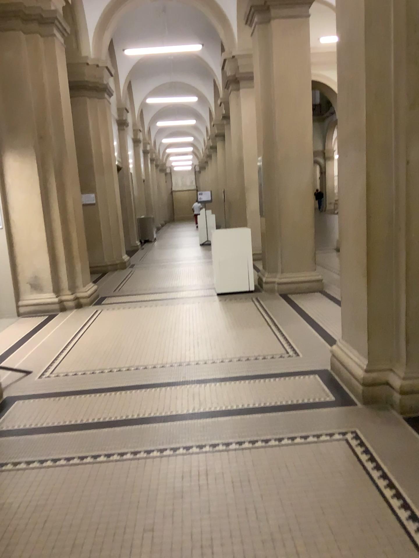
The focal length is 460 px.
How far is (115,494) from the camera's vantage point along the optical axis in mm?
2406

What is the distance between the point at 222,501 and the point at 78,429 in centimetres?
128

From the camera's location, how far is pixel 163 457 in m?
2.72

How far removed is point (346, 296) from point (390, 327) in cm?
48

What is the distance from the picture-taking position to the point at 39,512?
7.56 feet

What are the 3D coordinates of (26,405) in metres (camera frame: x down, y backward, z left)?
(1.00, -3.59, 1.43)

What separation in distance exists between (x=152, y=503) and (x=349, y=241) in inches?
88.2

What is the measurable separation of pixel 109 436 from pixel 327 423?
4.66 ft

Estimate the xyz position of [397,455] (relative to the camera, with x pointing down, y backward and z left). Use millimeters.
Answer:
(995, -2576, -1042)

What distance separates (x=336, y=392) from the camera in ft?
11.3

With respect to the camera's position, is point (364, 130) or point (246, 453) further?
point (364, 130)

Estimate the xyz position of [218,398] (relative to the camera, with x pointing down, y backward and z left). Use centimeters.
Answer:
(91, -347, -6)

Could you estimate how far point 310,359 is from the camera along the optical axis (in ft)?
13.6

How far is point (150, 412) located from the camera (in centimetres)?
332

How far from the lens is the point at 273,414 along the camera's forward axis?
3162 millimetres

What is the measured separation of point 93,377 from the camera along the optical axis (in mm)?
4078

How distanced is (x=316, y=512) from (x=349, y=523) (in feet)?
0.50

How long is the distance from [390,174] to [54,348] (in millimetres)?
3707

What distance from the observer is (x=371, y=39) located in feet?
9.59
